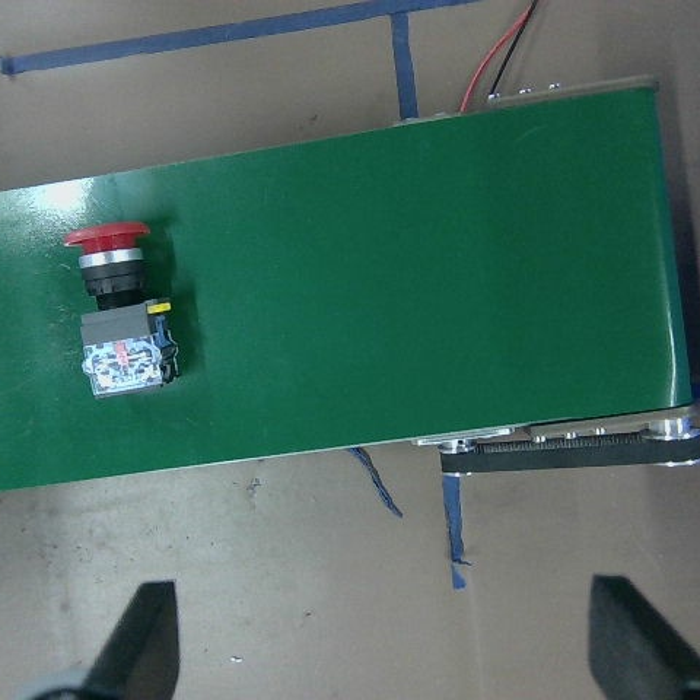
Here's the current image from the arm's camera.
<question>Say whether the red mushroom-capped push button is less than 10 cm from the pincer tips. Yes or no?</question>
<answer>No</answer>
